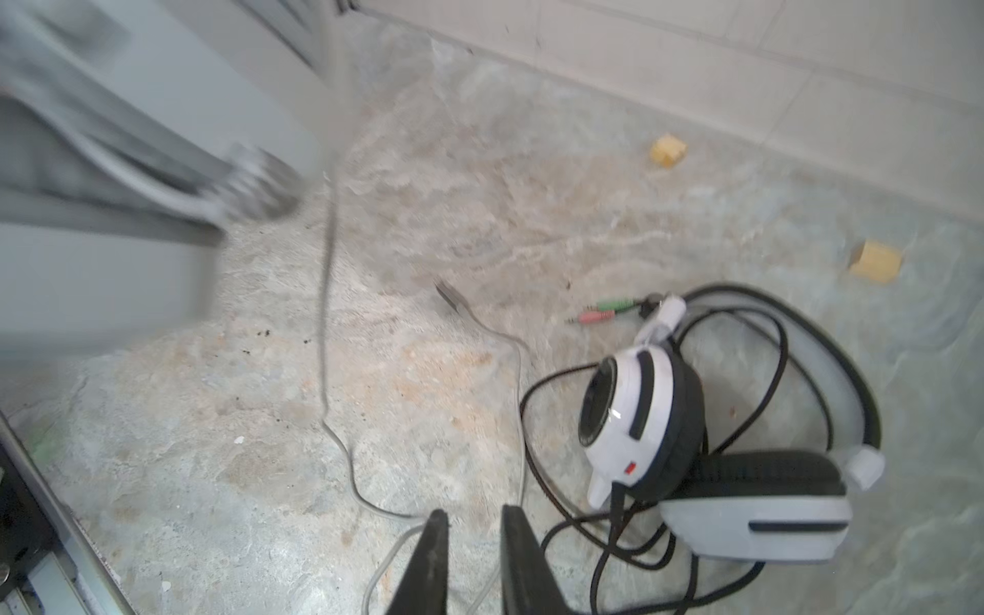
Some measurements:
- If you crop this photo from the top edge downward, is the green plug at (x=611, y=305) the last of the two to be cut away, compared with the black-and-white headset at (x=634, y=421)?
- no
- If the picture were flipped upside down, would the green plug at (x=611, y=305) be below the black-and-white headset at (x=634, y=421)?
- yes
- If the gripper visits the black-and-white headset at (x=634, y=421) and then comes home, is the outward part of the trip rightward as seen from the wrist camera?
- yes
